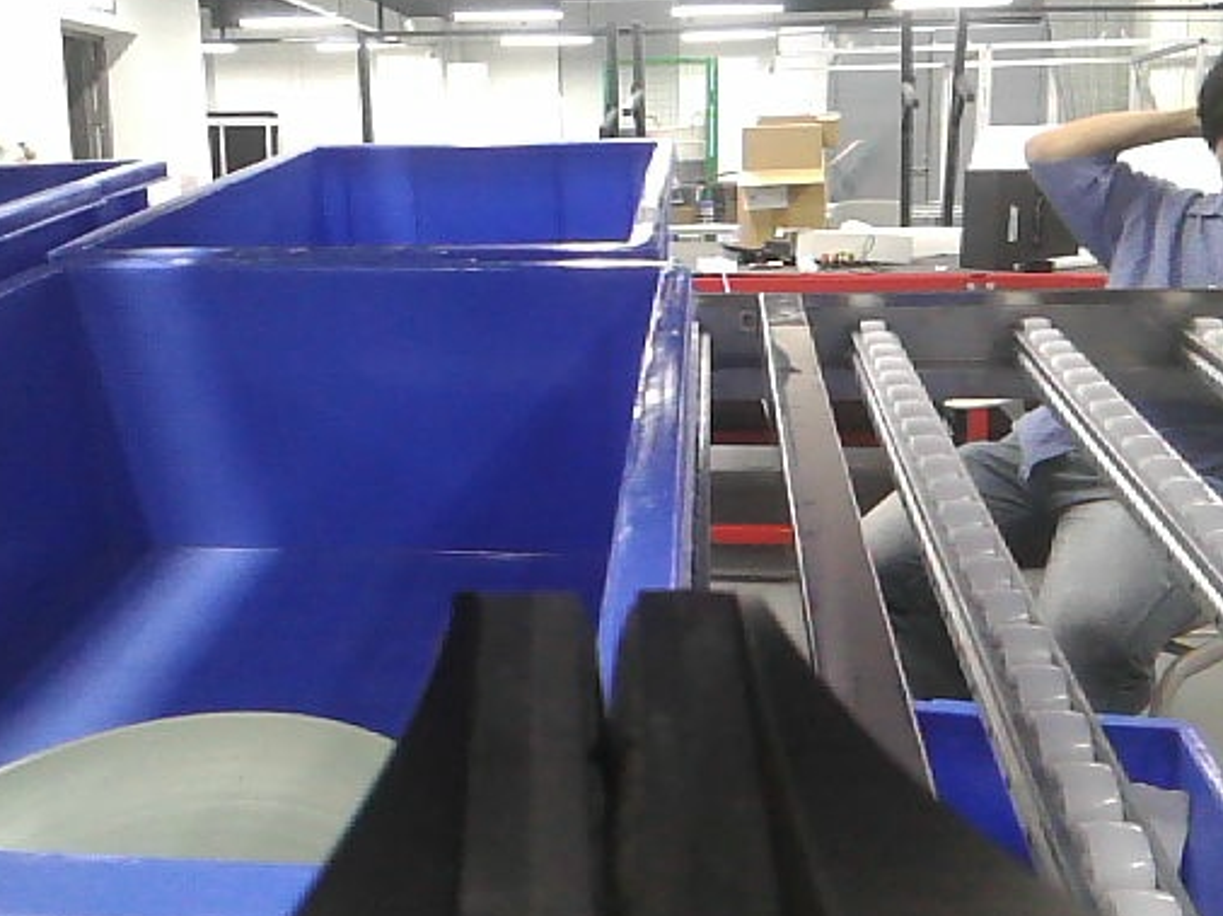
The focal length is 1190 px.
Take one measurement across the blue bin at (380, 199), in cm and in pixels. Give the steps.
Real size ~ 33.4 cm
Edges: (182, 199), (668, 199)
Size in pixels = 668 - 182 = 486 px
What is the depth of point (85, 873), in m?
0.267
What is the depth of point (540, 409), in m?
0.650
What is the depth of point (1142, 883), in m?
0.458
